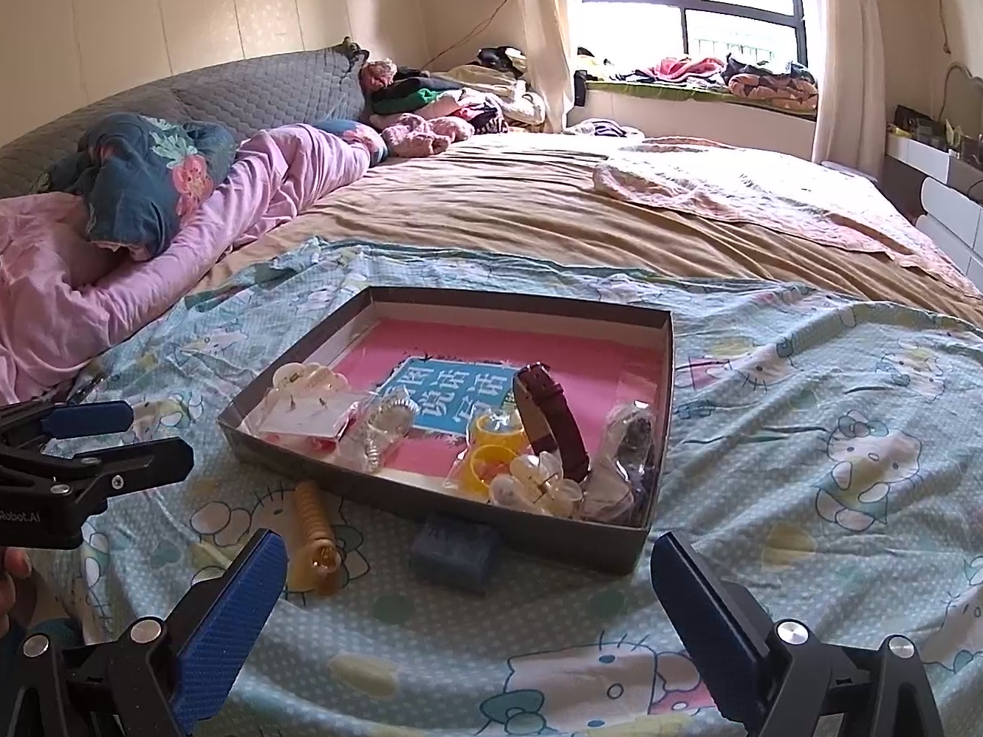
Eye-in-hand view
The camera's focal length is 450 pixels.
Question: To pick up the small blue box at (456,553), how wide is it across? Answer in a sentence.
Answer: The small blue box at (456,553) is approximately 4.4 centimetres in width.

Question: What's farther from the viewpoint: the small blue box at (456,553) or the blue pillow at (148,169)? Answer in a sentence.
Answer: Of the small blue box at (456,553) and the blue pillow at (148,169), the more remote from the camera is the blue pillow.

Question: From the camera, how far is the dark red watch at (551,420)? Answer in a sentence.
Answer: In camera coordinates, the dark red watch at (551,420) has a depth of 23.7 centimetres.

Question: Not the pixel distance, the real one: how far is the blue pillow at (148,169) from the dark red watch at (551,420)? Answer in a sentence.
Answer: As the crow flies, the blue pillow at (148,169) to the dark red watch at (551,420) is 71.8 centimetres.

